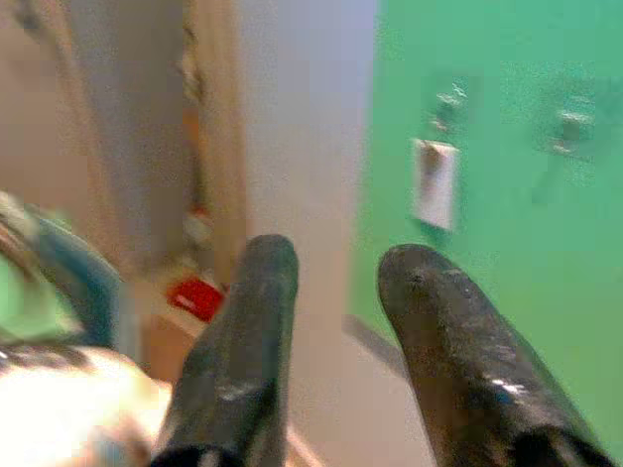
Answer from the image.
is pixel (x=345, y=199) further away than 0.28 meters from cam
(yes/no)
yes
Does pixel (x=498, y=339) or pixel (x=568, y=265) sit farther from the camera?
pixel (x=568, y=265)
What distance is pixel (x=557, y=101) from the camera at?
roughly 0.292 meters
camera to pixel (x=264, y=223) distance pls
roughly 0.714 meters
Taking depth into account, what's the distance between pixel (x=453, y=241) and pixel (x=345, y=199)?
roughly 0.163 meters
